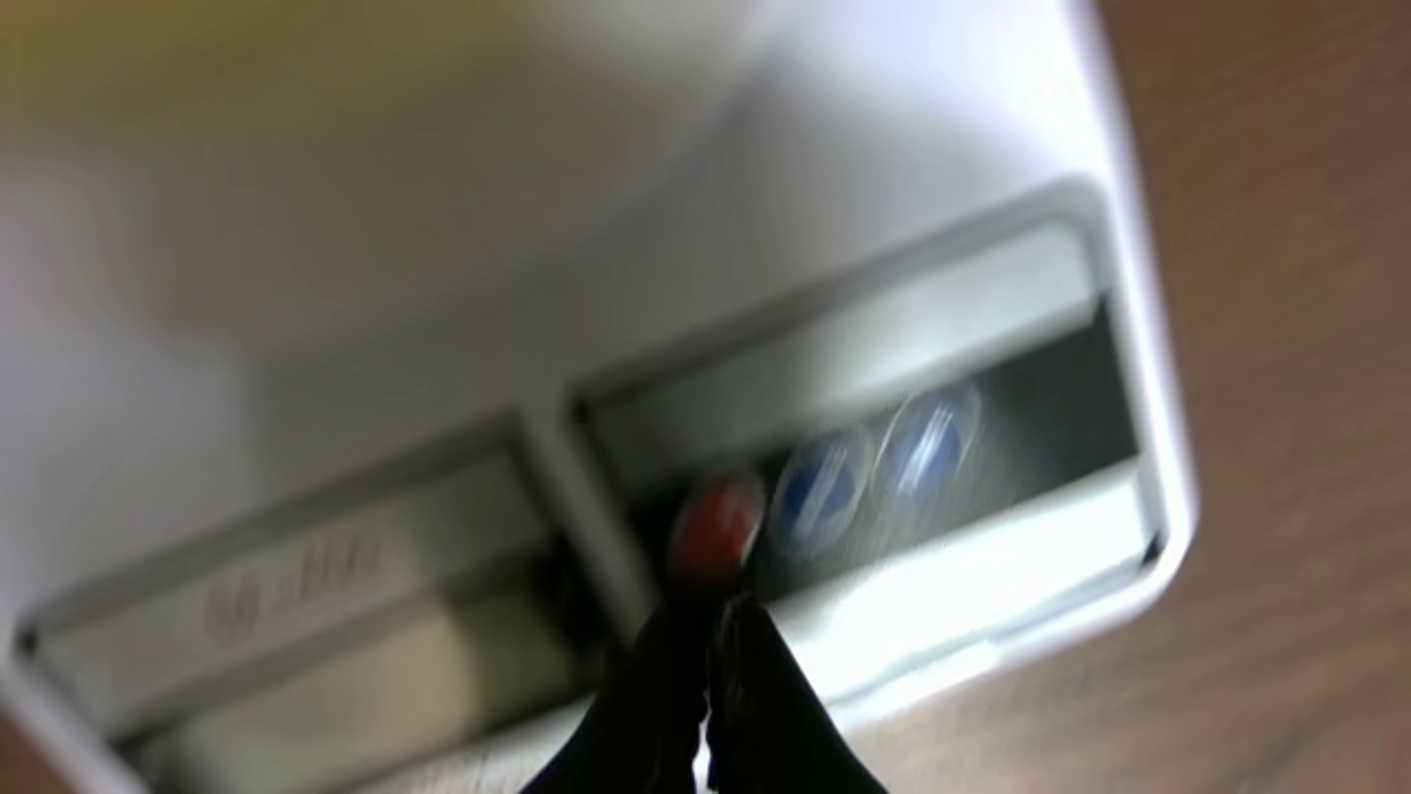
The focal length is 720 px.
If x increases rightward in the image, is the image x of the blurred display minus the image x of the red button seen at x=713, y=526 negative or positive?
Negative.
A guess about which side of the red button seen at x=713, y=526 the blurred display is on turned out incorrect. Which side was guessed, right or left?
Right.
